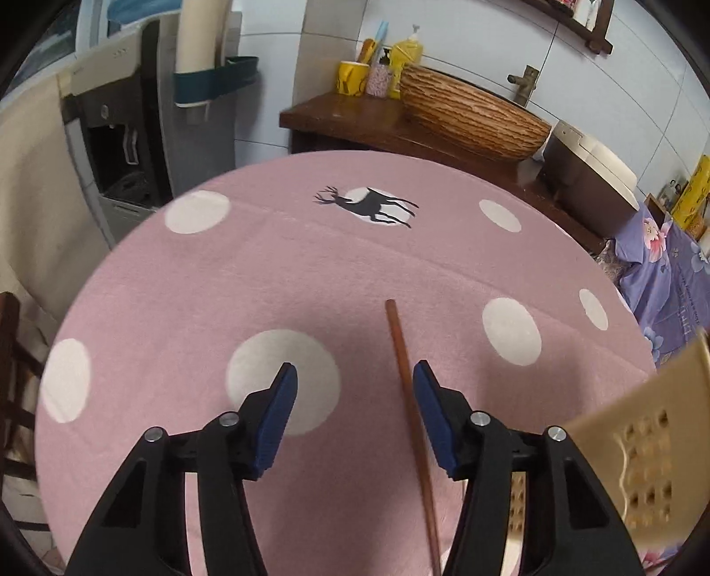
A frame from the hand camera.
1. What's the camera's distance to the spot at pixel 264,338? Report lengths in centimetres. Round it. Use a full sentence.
From the viewpoint of this photo, the spot at pixel 264,338 is 17 centimetres away.
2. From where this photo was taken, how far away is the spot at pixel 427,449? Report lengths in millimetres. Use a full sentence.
Seen from the camera, the spot at pixel 427,449 lies at a depth of 144 millimetres.
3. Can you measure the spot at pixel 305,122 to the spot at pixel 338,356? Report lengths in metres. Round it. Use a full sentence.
The spot at pixel 305,122 and the spot at pixel 338,356 sit about 0.49 metres from each other.
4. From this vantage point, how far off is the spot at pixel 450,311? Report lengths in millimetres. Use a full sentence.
In this image, the depth of the spot at pixel 450,311 is roughly 212 millimetres.
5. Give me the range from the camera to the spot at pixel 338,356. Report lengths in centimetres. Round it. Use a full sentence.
Relative to the camera, the spot at pixel 338,356 sits at a depth of 17 centimetres.
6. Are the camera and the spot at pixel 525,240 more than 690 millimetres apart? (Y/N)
N
